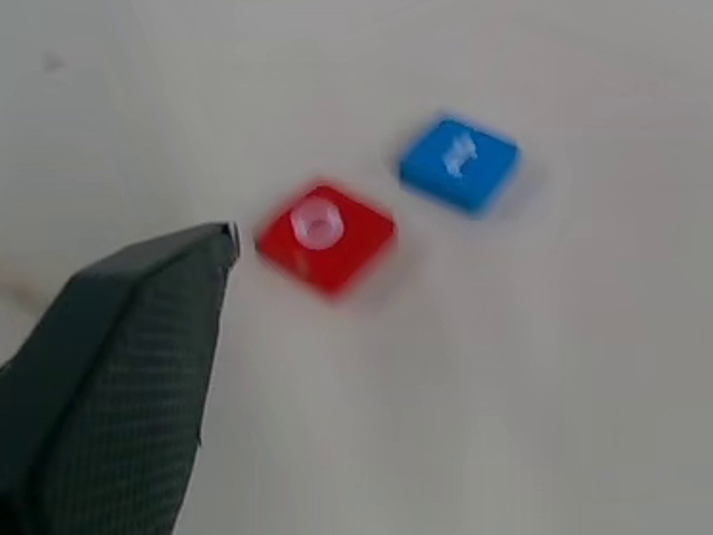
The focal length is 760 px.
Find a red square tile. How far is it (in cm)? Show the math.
Location: (326, 232)
Endpoints: (299, 279), (350, 196)
Apparent span = sqrt((350 - 299)^2 + (279 - 196)^2) = 97 px
True span ≈ 3.2 cm
Depth = focal length * true span / apparent span = 760 * 3.2 / 97 = 25.1 cm
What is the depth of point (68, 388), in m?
0.061
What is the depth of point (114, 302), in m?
0.071
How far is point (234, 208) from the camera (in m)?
0.248
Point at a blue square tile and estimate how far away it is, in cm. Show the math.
Location: (459, 162)
Endpoints: (415, 143), (502, 183)
Apparent span = sqrt((502 - 415)^2 + (183 - 143)^2) = 96 px
True span ≈ 3.4 cm
Depth = focal length * true span / apparent span = 760 * 3.4 / 96 = 26.9 cm
